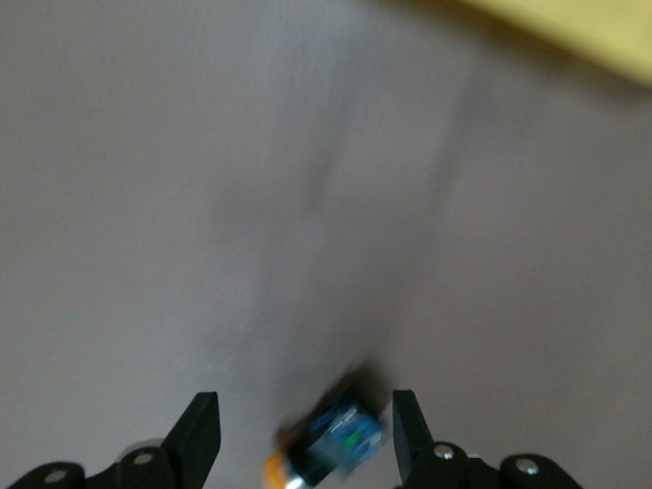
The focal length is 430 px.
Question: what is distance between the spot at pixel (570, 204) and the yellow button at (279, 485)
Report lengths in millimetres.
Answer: 245 millimetres

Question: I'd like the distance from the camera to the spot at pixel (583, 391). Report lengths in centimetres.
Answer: 28.3 centimetres

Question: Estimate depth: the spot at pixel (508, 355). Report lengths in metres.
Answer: 0.276 metres

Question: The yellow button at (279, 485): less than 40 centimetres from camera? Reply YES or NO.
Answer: YES

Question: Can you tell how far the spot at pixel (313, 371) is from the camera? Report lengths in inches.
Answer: 11.0 inches

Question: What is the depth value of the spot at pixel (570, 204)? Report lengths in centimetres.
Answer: 24.9 centimetres

